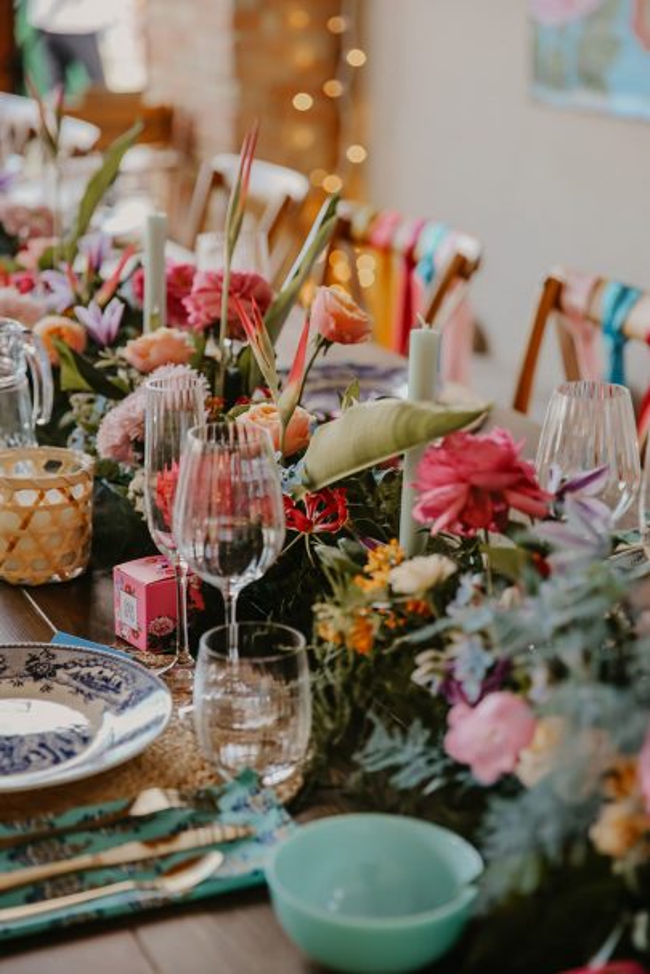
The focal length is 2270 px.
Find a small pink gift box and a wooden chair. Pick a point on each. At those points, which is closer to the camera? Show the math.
Small pink gift box: at (150, 602), depth: about 172.1 cm
Wooden chair: at (398, 271), depth: about 329.8 cm
Depths: 172.1 < 329.8
Closer: small pink gift box
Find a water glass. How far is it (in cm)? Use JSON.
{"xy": [254, 700], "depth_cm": 145.1}
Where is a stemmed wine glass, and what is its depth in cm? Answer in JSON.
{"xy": [161, 491], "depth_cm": 165.1}
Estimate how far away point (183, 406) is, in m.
1.677
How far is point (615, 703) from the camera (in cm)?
126.4
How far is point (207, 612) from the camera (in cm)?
174.1
